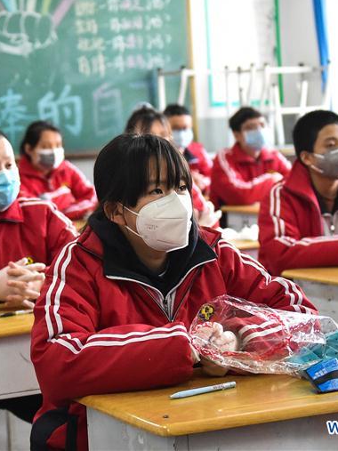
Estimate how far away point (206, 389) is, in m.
1.803
